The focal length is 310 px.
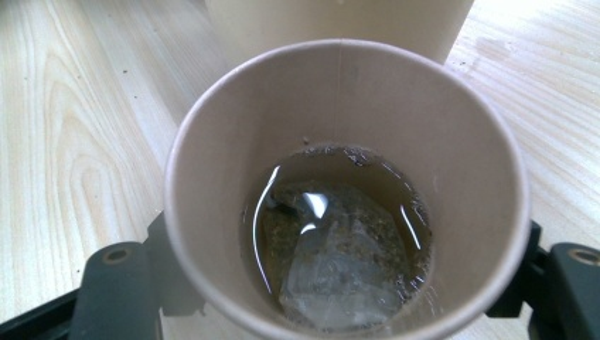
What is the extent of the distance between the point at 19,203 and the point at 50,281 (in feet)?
0.178

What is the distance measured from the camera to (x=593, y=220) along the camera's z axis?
0.440 ft

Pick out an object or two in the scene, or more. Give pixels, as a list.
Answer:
- wet tea bag (340, 276)
- cup (340, 112)

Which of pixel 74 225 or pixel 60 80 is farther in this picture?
pixel 60 80

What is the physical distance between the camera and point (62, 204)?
158 millimetres

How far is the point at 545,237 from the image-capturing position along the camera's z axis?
132 mm

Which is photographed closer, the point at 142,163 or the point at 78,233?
the point at 78,233

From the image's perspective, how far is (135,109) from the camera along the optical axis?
0.194 m

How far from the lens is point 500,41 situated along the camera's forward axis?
20.7cm

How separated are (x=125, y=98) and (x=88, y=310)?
18.4cm

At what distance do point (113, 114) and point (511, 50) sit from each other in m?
0.261

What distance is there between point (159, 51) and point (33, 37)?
0.396ft

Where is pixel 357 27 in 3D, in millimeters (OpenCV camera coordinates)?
(22, -55, 117)

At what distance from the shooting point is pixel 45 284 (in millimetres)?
136

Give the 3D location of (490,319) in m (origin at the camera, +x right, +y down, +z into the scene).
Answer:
(0.061, 0.047, 0.097)

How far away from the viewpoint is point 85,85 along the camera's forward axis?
8.35 inches

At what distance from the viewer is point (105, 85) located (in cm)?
21.0

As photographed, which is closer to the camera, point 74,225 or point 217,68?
point 74,225
